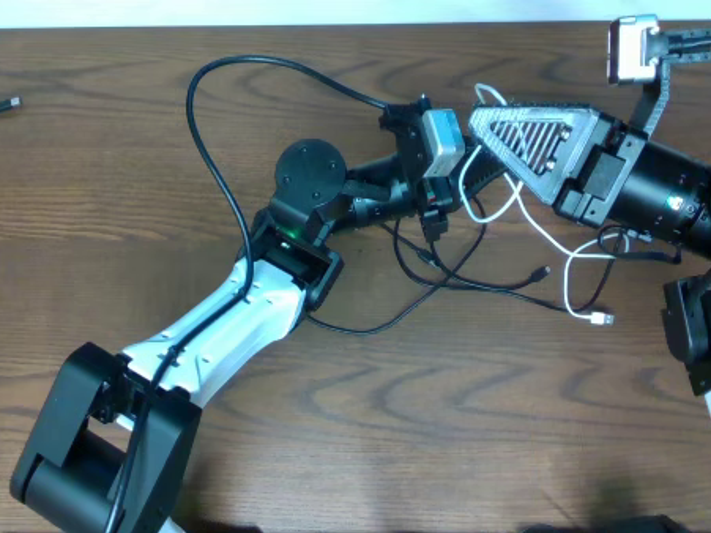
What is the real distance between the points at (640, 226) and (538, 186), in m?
0.073
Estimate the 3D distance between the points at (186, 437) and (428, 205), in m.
0.284
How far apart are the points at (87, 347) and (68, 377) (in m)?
0.023
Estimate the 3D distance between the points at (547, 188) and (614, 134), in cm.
5.4
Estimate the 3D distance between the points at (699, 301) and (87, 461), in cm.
40.9
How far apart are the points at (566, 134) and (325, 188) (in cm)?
18.1
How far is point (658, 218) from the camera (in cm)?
47.1
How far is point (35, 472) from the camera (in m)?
0.464
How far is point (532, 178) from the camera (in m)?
0.486
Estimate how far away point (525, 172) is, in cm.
48.8
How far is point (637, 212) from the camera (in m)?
0.473
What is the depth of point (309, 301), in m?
0.632
